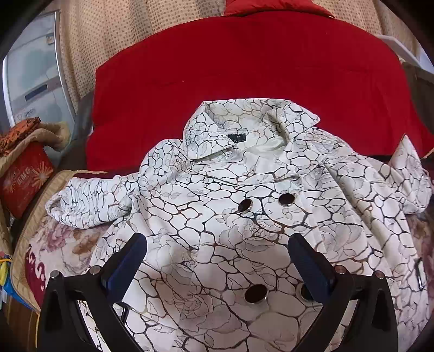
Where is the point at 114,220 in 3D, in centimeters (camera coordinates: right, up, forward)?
(-19.2, -6.5, 26.7)

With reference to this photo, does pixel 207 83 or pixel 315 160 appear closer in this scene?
pixel 315 160

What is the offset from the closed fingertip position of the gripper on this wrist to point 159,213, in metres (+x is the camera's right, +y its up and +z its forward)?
(-0.085, -0.006, 0.103)

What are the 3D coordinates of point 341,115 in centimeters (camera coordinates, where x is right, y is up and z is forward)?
(34.4, 19.4, 33.0)

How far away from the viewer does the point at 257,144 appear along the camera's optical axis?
37.2 cm

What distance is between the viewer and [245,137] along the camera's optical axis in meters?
0.40

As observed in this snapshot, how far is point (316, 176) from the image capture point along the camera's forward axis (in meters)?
0.23

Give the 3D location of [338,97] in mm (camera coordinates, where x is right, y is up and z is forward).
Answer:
(349, 252, 329)

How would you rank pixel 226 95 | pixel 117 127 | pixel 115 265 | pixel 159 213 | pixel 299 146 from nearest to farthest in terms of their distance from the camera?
pixel 115 265
pixel 159 213
pixel 299 146
pixel 226 95
pixel 117 127

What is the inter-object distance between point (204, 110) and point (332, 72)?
1.385ft

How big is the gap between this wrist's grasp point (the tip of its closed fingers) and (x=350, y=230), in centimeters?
14.7

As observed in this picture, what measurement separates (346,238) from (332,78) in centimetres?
47.8

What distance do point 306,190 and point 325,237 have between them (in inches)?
3.36

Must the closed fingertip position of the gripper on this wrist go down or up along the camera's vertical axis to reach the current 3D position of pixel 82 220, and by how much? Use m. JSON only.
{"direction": "down", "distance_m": 0.041}

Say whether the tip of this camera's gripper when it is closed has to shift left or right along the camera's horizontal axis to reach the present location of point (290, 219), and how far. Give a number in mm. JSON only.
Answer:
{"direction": "right", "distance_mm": 93}

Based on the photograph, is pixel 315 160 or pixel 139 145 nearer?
pixel 315 160

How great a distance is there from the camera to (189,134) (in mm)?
398

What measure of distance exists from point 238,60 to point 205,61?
10.8cm

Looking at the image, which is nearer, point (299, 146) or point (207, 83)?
point (299, 146)

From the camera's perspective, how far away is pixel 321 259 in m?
0.07

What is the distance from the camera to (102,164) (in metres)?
0.52

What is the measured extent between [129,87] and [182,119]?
1.058 feet

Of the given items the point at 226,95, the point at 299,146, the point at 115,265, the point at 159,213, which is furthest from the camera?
the point at 226,95

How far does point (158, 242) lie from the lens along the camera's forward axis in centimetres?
19.7

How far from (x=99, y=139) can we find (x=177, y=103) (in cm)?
37.0

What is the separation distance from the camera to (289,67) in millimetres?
367

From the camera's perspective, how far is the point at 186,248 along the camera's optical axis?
0.645 ft
